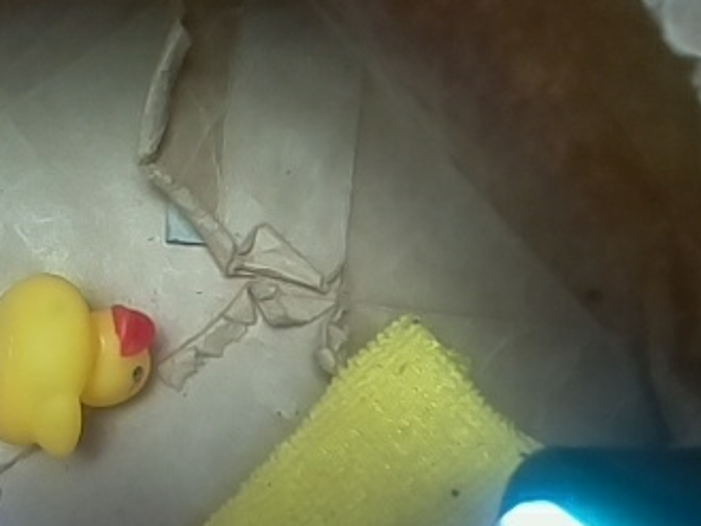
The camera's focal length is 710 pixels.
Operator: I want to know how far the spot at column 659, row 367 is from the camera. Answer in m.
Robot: 0.156 metres
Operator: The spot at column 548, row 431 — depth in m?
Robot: 0.154 metres
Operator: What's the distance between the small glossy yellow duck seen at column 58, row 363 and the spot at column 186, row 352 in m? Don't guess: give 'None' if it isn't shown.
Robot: 0.031 metres
